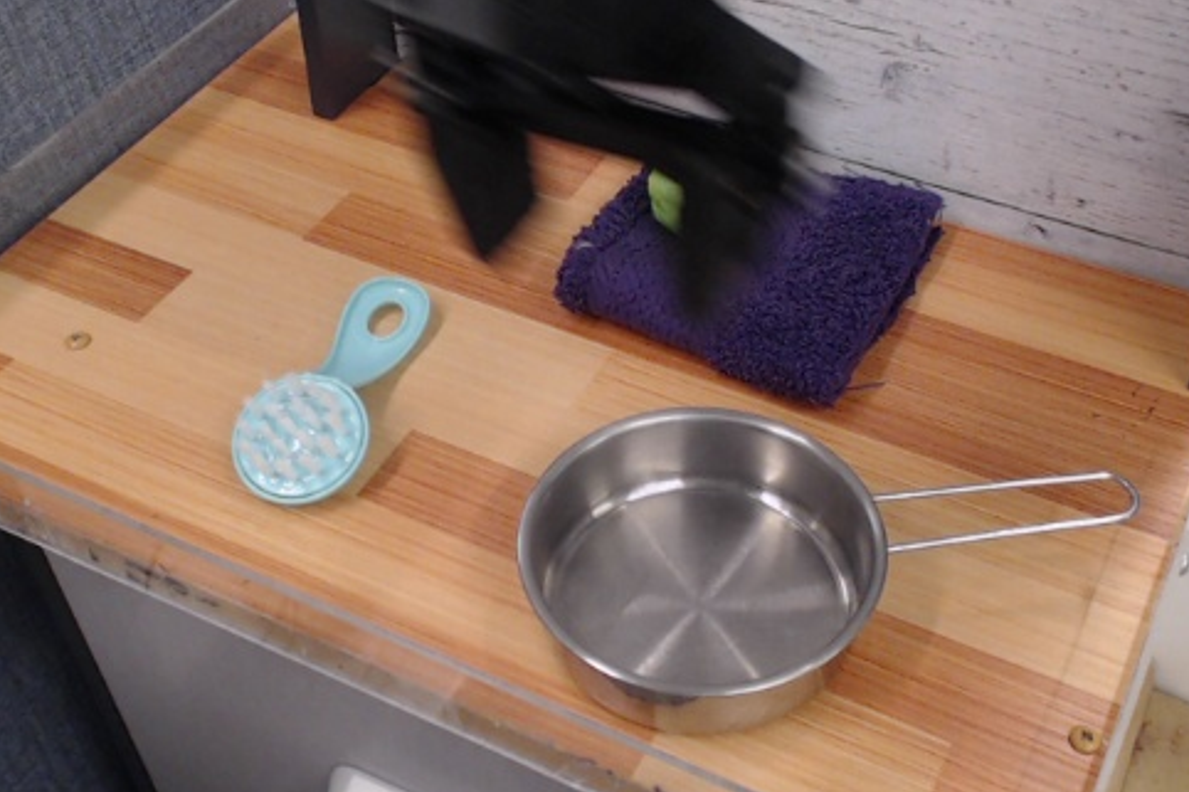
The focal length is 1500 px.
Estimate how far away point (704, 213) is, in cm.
32.0
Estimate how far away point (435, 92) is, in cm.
33.6
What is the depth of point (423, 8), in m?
0.331
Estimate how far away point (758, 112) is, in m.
0.314
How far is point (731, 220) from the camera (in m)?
0.319
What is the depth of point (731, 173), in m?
0.310
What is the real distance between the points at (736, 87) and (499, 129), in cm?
7.5
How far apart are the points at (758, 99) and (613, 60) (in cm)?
3.1
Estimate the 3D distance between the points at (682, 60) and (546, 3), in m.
0.030
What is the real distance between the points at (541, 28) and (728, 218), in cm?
5.5
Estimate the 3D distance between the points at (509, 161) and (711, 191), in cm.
7.0
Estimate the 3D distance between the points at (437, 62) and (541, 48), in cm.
3.7
